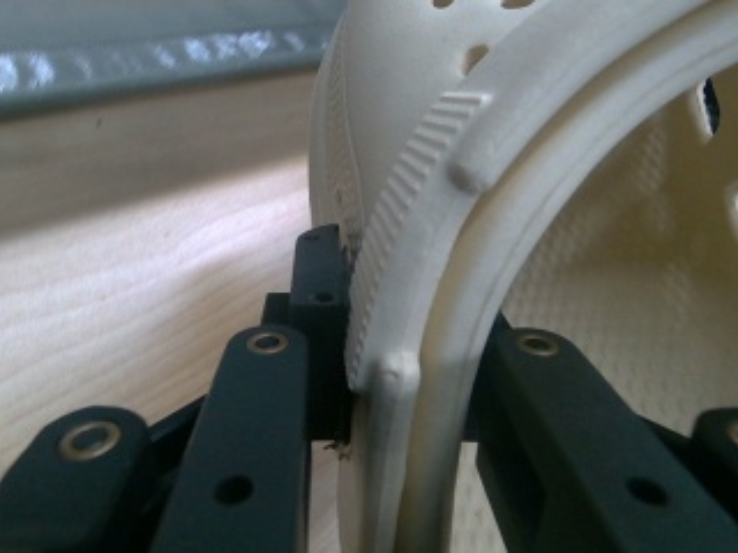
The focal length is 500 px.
Depth reading at the spot at pixel (183, 183)? Answer in centimetres.
=> About 23.4 centimetres
Estimate the camera's range to the spot at pixel (294, 88). Answer in centimetres.
=> About 29.0 centimetres
Between the spot at pixel (404, 519) and the spot at pixel (118, 298), what's closest to the camera?
=> The spot at pixel (404, 519)
How far off is the spot at pixel (550, 67) from whoever took this picture? Answer in centimetres.
=> About 6.4 centimetres
Guess how far the spot at pixel (79, 120) is from the lens. Answer in centimetres.
=> About 21.7 centimetres
